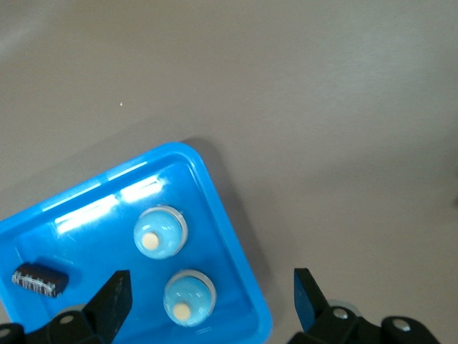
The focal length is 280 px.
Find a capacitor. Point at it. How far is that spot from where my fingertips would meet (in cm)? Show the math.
Where the fingertips would meet: pixel (212, 274), depth ≈ 16.4 cm
Capacitor: pixel (39, 279), depth ≈ 35.5 cm
Forward = object depth - fingertip depth = 35.5 - 16.4 = 19.1 cm
Right of the fingertips ≈ -23.7 cm
Down from the fingertips ≈ 7.8 cm
Distance = sqrt(forward^2 + right^2 + down^2) = sqrt(19.1^2 + (-23.7)^2 + 7.8^2) = 31.4 cm
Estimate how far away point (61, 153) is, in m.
0.363
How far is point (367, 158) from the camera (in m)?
0.315
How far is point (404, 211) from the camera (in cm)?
31.6
